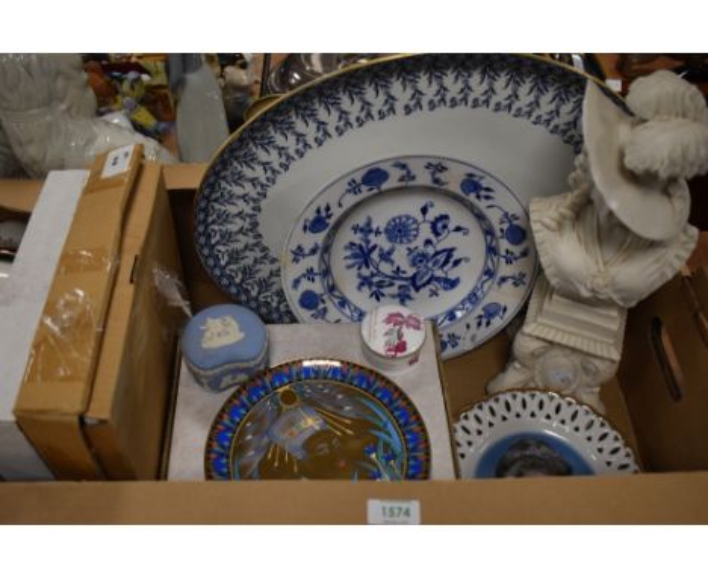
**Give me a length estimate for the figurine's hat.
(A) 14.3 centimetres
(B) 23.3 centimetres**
A

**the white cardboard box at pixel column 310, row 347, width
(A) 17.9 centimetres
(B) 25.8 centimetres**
B

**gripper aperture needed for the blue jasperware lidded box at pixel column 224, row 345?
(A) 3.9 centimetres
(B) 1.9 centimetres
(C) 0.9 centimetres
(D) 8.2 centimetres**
D

